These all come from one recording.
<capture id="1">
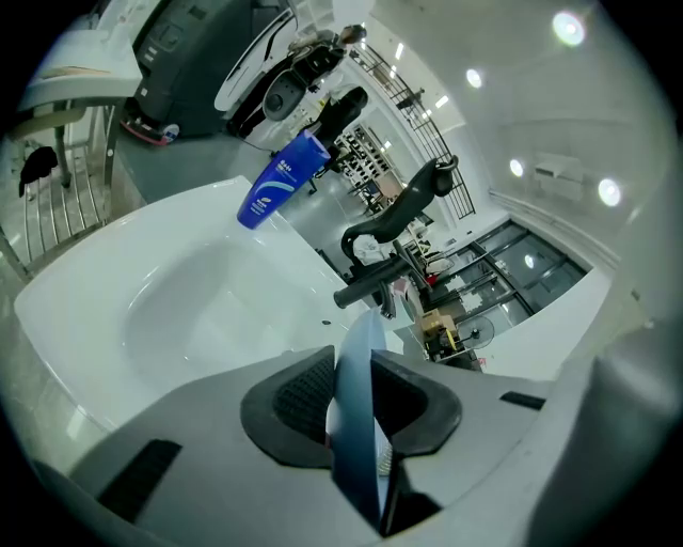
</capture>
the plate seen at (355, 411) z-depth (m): 0.08
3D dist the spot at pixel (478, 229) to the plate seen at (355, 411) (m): 6.40
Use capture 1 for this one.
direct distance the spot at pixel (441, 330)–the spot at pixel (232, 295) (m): 3.53
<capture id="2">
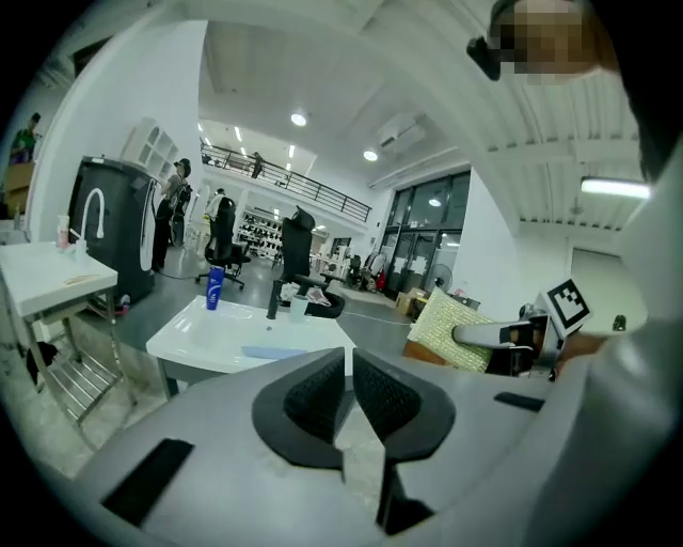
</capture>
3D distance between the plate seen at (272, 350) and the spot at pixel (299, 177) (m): 6.30
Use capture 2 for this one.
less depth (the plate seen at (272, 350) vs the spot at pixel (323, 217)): plate seen at (272, 350)
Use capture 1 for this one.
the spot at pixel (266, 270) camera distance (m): 0.26
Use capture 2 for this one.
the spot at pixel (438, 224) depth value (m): 4.13
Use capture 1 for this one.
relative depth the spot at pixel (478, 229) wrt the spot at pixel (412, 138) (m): 0.64
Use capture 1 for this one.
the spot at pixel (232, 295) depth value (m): 0.19
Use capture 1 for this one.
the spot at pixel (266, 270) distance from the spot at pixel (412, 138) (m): 5.69
